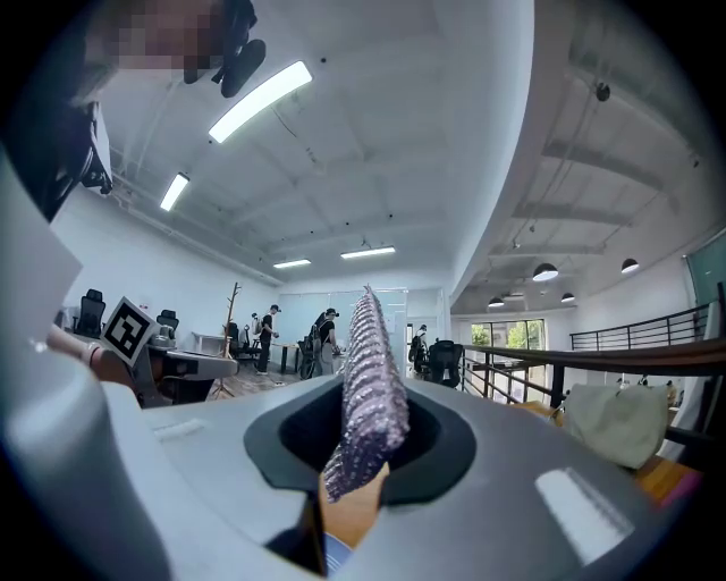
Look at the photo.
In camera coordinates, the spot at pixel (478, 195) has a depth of 149 cm.
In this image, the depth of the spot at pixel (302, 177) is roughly 269 cm.
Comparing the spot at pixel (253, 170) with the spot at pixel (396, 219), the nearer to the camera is the spot at pixel (253, 170).
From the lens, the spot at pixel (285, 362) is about 413 cm away.
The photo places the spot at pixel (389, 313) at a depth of 420 cm.
